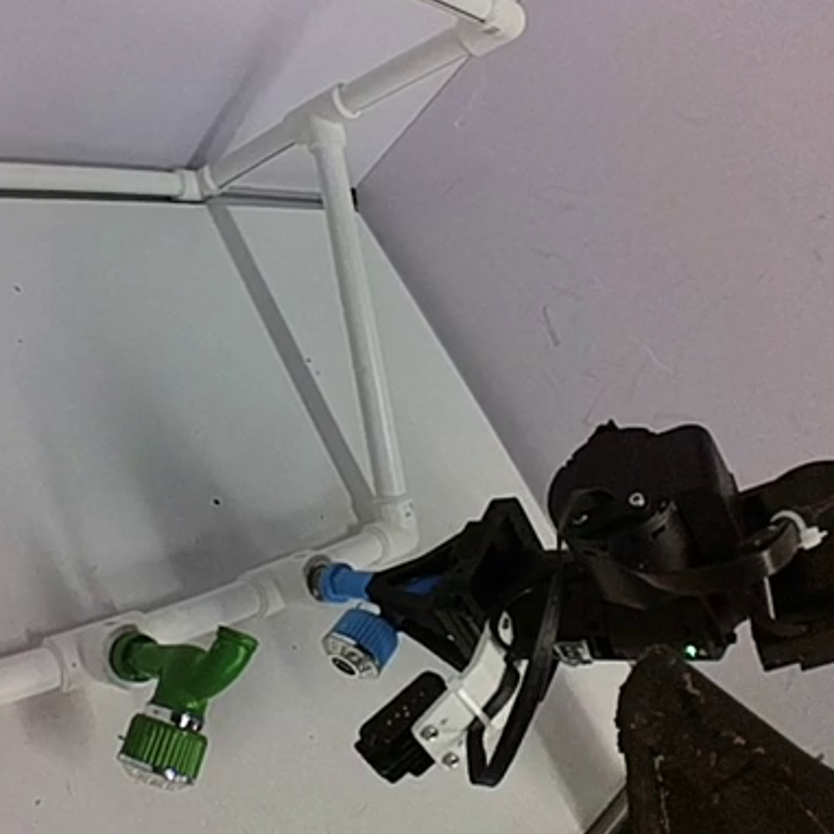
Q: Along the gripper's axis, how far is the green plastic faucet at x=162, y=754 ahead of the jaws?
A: 11.3 centimeters in the pointing direction.
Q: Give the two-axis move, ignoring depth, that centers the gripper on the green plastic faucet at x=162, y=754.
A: The move is 6.7 centimeters to the left and 21.2 centimeters down.
